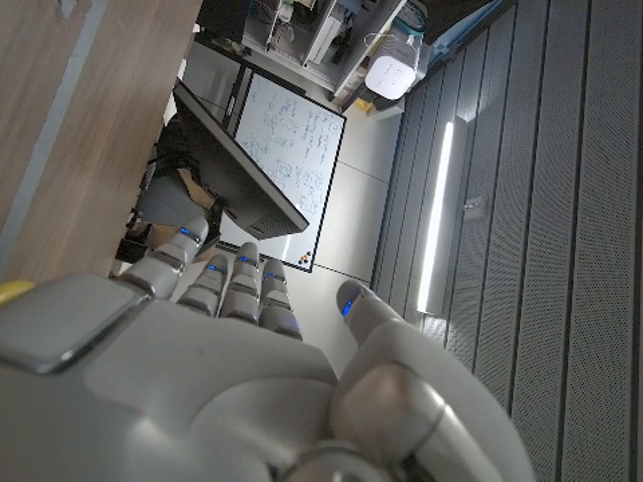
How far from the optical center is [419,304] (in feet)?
6.175

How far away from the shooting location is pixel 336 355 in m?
2.429

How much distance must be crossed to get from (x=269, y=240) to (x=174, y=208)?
671 millimetres

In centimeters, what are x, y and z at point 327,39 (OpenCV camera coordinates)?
(3.6, -134.9, 219.3)

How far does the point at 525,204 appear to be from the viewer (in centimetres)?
159.9

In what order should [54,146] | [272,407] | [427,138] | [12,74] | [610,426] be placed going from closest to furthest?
[272,407] → [12,74] → [54,146] → [610,426] → [427,138]

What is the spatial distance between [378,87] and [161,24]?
6.780 ft

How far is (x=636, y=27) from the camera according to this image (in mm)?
1371

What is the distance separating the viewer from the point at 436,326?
1.892 metres

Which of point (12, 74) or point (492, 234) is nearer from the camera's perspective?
point (12, 74)

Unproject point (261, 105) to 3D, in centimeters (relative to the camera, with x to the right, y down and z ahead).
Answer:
(-43.6, -90.4, 213.3)

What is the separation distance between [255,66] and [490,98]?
160.0 cm

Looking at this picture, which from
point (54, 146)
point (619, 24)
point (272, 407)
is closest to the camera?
point (272, 407)

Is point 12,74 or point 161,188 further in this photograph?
point 161,188

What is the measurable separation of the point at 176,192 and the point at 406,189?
1796 mm

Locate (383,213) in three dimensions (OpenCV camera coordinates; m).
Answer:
(0.556, -0.228, 2.749)

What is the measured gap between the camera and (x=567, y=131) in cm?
151.5

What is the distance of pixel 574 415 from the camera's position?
1.176 m

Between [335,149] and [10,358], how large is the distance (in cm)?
239.2

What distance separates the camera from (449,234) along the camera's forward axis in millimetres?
1959

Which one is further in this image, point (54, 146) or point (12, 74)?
point (54, 146)

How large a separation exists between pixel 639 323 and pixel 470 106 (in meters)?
1.538

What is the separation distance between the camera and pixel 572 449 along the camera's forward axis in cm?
115.1
